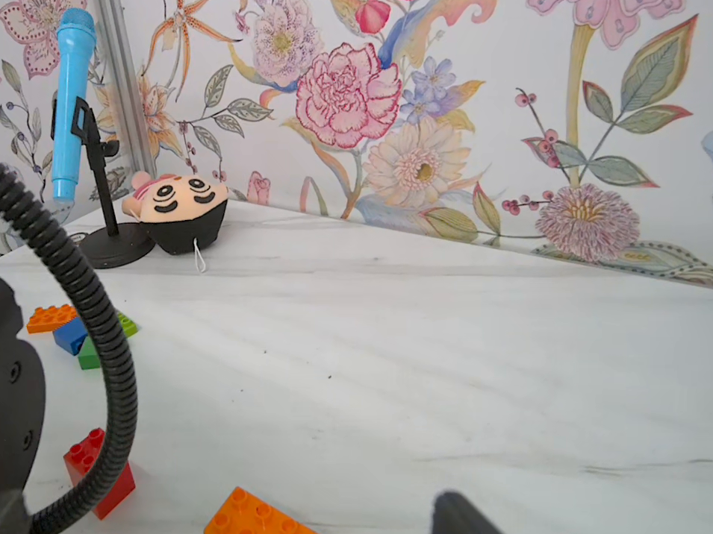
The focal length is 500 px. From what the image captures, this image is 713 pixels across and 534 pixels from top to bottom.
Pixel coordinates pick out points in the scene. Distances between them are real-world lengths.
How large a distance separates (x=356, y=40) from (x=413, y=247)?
0.815ft

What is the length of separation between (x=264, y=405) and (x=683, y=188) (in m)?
0.456

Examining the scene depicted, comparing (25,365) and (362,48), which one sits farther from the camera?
(362,48)

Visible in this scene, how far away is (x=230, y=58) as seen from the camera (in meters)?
0.723

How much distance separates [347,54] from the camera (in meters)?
0.644

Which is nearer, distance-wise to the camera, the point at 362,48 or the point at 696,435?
the point at 696,435

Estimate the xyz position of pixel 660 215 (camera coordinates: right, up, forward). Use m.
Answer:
(0.294, 0.051, 0.603)

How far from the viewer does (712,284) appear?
609 millimetres

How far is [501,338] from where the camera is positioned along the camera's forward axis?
0.497 meters

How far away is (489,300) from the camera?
1.805ft

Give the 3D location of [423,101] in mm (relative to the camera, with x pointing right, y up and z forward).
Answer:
(74, 188, 637)

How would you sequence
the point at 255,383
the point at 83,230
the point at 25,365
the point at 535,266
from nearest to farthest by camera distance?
the point at 25,365 → the point at 255,383 → the point at 535,266 → the point at 83,230

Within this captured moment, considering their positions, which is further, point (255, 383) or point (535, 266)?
point (535, 266)

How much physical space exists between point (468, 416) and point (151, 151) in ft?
2.449

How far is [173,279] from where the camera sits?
0.591m

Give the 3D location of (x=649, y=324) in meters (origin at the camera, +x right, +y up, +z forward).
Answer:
(0.244, -0.045, 0.521)

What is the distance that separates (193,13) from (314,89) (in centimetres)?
23.1

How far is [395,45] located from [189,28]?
0.338m

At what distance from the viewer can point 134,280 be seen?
58.7 cm

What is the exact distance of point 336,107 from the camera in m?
0.684

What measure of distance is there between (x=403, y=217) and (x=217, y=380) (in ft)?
1.225

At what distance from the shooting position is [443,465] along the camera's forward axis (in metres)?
0.378

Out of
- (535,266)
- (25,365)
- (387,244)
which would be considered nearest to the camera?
(25,365)
